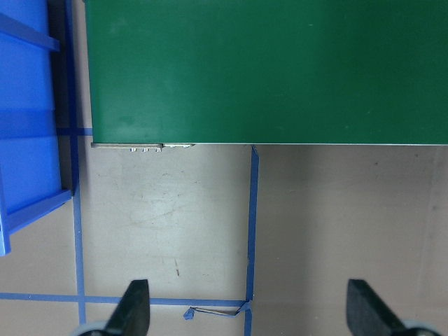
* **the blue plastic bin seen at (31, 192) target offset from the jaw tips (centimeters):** left by 23.3, up by 0.8 and forward by 20.6
